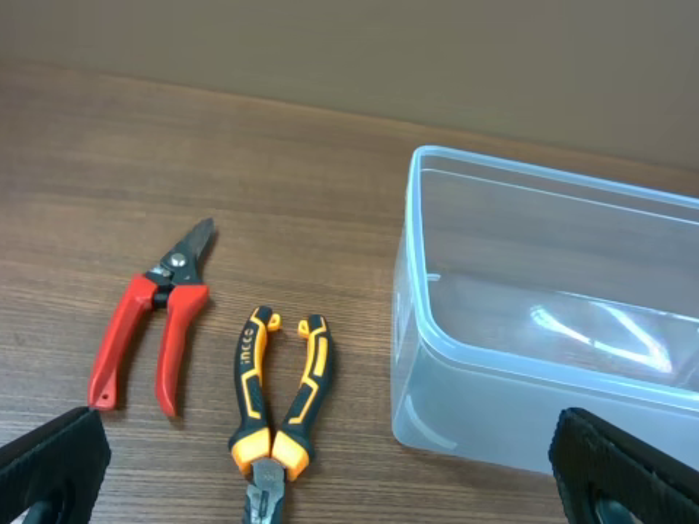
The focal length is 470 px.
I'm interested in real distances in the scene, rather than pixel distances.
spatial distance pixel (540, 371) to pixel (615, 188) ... 193 mm
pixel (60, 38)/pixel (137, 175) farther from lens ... pixel (60, 38)
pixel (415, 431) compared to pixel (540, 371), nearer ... pixel (540, 371)
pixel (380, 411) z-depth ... 274 mm
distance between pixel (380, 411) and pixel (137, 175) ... 298 mm
